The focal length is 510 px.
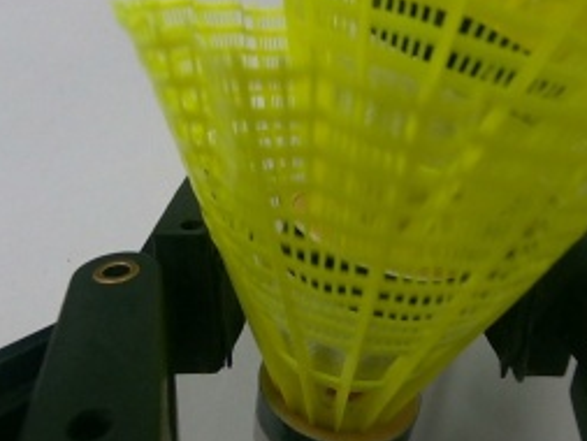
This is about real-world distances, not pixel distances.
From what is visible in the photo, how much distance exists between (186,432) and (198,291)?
0.171 feet

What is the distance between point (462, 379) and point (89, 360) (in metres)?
0.09

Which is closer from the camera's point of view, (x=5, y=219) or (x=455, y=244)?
(x=455, y=244)

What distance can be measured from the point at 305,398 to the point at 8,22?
0.23m

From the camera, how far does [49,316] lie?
14.4 cm

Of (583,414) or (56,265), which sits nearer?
(583,414)

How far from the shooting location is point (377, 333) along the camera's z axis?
0.07 m

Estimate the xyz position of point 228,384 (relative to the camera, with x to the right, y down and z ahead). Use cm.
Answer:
(-1.5, 3.8, 11.8)

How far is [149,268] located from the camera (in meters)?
0.08

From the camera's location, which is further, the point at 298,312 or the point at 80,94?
the point at 80,94

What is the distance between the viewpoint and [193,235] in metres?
0.08

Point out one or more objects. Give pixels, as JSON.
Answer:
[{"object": "mesh skirt", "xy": [407, 163]}]

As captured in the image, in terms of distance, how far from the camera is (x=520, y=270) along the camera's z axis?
0.07 meters

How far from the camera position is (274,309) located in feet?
0.25

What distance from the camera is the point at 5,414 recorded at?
68 millimetres

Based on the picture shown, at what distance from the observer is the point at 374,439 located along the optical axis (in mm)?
84

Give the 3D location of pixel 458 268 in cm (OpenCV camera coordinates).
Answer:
(2.1, 0.6, 6.5)

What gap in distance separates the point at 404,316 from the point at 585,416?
0.04m
